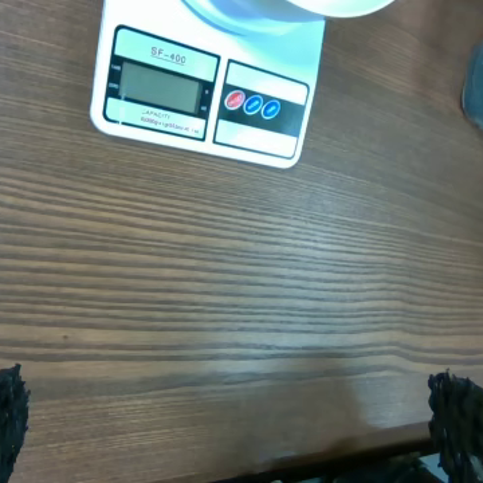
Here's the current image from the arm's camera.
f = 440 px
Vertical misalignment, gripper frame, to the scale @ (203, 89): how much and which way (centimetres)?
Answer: The TCP, moving up or down in the tool frame to center on the scale @ (203, 89), needs to go 3.8 cm up.
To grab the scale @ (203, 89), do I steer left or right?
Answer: In this image, the scale @ (203, 89) sits on the gripper's left.
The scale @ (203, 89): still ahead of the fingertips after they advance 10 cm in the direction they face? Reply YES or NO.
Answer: YES
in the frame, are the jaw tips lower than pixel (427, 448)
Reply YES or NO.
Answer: NO.
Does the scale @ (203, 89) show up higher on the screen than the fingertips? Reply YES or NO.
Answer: YES.
